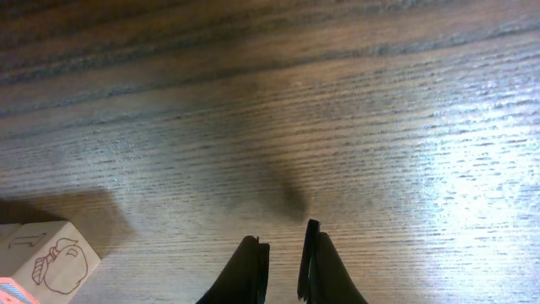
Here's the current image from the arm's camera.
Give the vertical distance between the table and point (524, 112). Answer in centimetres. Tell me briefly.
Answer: It's 0.0 centimeters up.
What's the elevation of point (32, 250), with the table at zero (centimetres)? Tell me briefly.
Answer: Its height is 1.7 centimeters.
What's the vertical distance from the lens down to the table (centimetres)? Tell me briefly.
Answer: It's 7.9 centimeters up.
